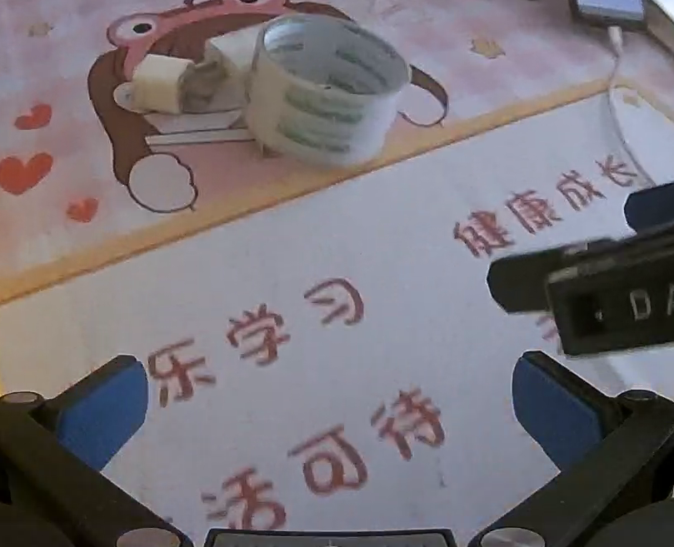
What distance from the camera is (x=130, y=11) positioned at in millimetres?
422

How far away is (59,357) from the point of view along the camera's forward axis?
0.801 feet

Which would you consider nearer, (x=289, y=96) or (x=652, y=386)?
(x=652, y=386)

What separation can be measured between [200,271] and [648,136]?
30.3cm

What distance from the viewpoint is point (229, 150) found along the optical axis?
0.33 meters

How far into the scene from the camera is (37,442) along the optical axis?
0.08 m

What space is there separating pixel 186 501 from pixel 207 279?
0.340ft

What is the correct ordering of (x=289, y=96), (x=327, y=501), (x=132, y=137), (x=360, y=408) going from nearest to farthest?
(x=327, y=501) → (x=360, y=408) → (x=289, y=96) → (x=132, y=137)

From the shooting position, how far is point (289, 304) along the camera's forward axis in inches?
10.79

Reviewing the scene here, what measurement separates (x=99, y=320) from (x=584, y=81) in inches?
14.13

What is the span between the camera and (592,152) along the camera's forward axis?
14.17 inches

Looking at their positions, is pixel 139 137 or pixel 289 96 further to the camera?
pixel 139 137

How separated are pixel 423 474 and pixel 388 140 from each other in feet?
0.64

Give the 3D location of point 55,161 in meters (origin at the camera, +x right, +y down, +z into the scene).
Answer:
(-0.156, -0.060, 0.315)

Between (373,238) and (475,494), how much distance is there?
13.3 cm

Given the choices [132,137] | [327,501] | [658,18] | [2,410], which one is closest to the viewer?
[2,410]

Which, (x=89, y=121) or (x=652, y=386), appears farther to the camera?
(x=89, y=121)

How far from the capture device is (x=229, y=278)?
27.9cm

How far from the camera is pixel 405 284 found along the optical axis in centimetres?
28.6

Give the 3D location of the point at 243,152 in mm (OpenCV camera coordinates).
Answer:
(-51, -65, 331)

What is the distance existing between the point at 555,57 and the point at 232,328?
32.2cm

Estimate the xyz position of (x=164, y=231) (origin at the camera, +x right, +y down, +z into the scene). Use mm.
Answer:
(-83, -19, 292)

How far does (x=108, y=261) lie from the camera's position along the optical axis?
27.8 cm
